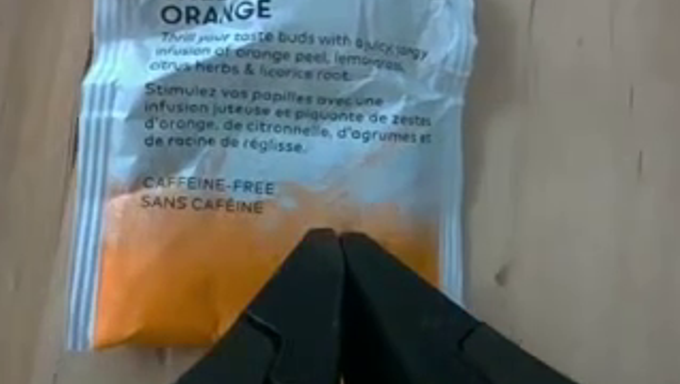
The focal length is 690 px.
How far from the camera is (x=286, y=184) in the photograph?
109mm

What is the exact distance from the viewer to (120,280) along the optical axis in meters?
0.11

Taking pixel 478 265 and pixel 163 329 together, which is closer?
pixel 163 329

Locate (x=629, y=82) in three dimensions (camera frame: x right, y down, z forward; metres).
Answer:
(0.057, -0.022, 0.139)

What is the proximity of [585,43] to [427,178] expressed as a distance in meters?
0.05

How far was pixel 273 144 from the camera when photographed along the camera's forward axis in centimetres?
10.8

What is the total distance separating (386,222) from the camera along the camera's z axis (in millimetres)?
110

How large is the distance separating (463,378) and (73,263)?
71 millimetres

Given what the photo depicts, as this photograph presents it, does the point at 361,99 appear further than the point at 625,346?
No

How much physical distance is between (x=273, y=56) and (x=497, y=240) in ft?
0.18

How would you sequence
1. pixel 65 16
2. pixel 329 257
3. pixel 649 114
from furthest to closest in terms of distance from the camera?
pixel 649 114 > pixel 65 16 > pixel 329 257

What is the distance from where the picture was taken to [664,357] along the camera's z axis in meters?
0.13

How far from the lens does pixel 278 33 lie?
0.349 ft

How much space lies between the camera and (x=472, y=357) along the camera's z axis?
6.9 cm

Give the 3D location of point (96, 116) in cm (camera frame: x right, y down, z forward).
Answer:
(-3.8, -1.2, 10.6)

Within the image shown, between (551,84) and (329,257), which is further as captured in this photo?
(551,84)

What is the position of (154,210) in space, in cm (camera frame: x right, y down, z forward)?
(-2.9, 0.3, 10.7)

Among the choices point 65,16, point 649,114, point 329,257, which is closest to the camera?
point 329,257

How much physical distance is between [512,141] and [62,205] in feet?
0.27

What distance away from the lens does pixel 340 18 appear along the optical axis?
0.11m

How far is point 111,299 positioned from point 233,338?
4.2 cm

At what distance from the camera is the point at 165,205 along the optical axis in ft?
0.35
